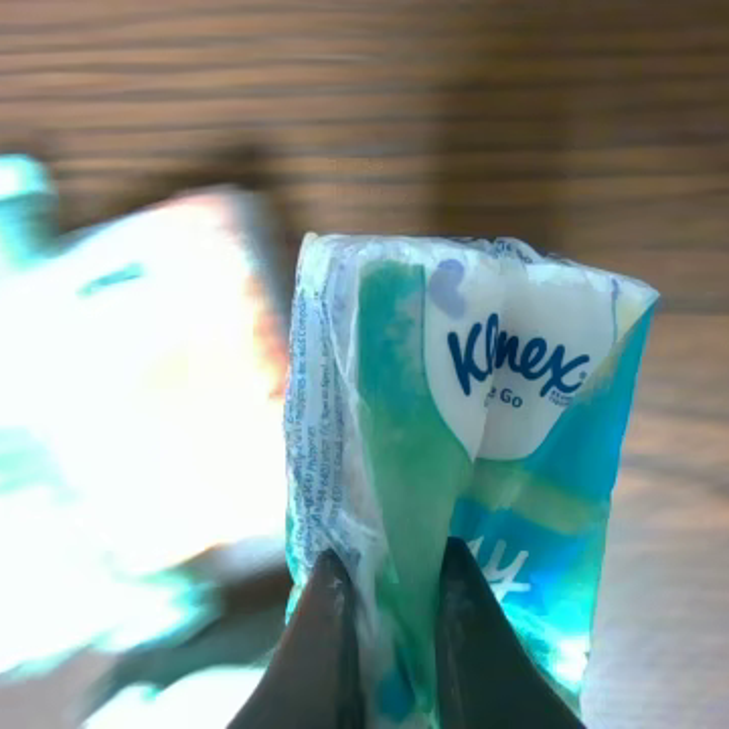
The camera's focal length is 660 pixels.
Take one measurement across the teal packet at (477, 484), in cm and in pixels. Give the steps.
Physical span ≈ 4.6 cm
Edges: (287, 472), (611, 493)
Span in the image = sqrt((611 - 287)^2 + (493 - 472)^2) = 325 px
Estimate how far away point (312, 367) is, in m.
0.089
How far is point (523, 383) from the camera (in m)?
0.088
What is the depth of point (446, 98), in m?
0.148
